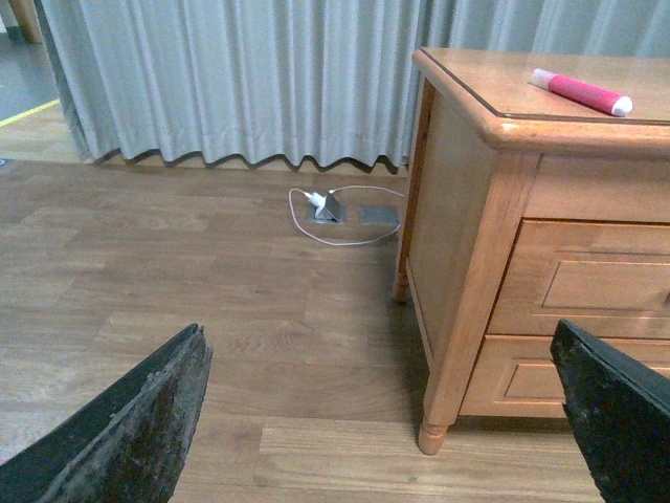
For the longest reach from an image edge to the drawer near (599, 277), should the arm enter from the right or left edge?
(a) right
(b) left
b
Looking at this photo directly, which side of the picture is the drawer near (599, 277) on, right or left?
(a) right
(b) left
a
